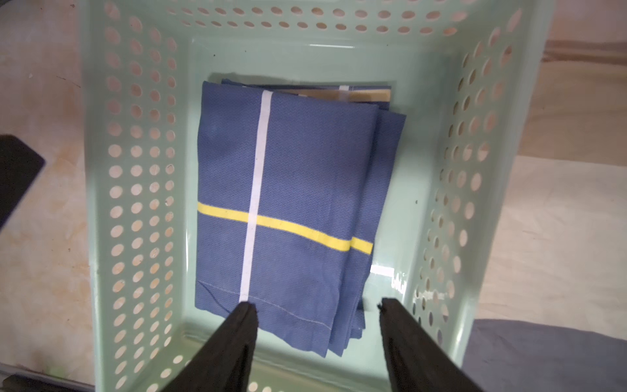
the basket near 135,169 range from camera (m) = 0.18
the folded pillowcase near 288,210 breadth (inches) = 6
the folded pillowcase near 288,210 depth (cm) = 18
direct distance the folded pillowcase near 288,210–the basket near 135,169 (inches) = 5
